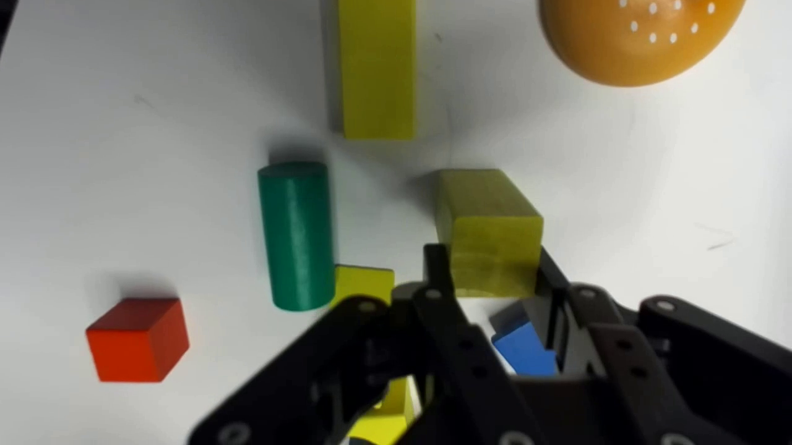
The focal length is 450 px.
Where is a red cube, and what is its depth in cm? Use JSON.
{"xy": [133, 347], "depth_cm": 19.7}
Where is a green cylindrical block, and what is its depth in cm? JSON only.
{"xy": [297, 238], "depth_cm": 17.4}
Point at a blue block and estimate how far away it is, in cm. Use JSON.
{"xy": [525, 348], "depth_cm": 20.9}
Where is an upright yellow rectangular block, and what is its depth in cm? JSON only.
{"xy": [497, 248], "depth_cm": 14.6}
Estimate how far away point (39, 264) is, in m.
0.22
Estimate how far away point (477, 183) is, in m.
0.18
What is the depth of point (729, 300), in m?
0.21
